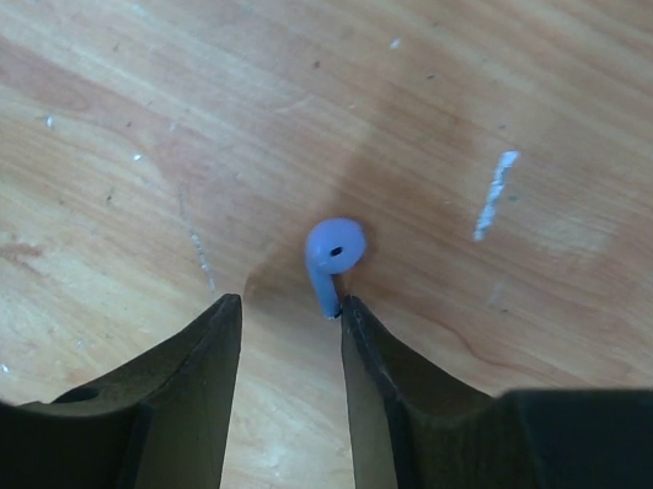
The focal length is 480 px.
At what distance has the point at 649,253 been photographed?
5.13 inches

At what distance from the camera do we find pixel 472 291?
143 millimetres

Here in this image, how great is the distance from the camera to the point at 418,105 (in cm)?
12.5

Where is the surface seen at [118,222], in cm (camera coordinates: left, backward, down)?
(6.7, -15.3, -0.7)

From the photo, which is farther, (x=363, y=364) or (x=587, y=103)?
(x=587, y=103)

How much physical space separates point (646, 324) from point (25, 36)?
197mm

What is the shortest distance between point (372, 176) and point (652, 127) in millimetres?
70

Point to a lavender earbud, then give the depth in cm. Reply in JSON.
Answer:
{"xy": [332, 256], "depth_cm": 14.1}

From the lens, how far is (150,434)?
0.206 ft

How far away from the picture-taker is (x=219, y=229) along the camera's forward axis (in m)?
0.148

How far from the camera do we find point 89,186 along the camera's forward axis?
0.490 feet

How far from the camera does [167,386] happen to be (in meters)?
0.079

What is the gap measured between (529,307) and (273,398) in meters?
0.092

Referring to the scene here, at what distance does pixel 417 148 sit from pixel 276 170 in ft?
0.131

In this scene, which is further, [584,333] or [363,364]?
[584,333]

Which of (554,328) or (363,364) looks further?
(554,328)

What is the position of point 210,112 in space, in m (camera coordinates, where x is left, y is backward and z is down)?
(0.033, -0.134, -0.037)

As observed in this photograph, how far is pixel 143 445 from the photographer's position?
60 millimetres
